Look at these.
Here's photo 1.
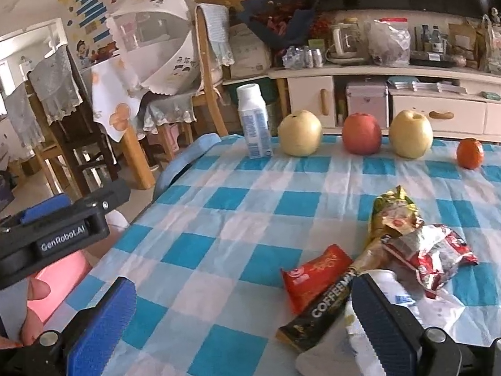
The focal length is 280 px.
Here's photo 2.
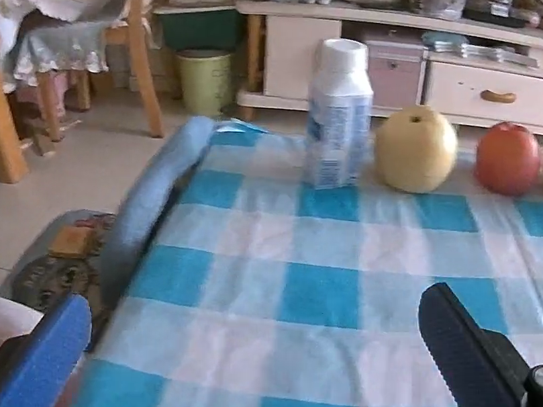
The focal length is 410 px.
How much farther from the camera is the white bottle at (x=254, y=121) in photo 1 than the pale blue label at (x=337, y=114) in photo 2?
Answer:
131 millimetres
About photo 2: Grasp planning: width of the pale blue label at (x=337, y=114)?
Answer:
around 56 millimetres
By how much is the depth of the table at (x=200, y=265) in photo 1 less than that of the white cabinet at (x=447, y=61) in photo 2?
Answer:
918 millimetres
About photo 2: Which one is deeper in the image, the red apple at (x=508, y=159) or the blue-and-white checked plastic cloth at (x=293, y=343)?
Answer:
the red apple
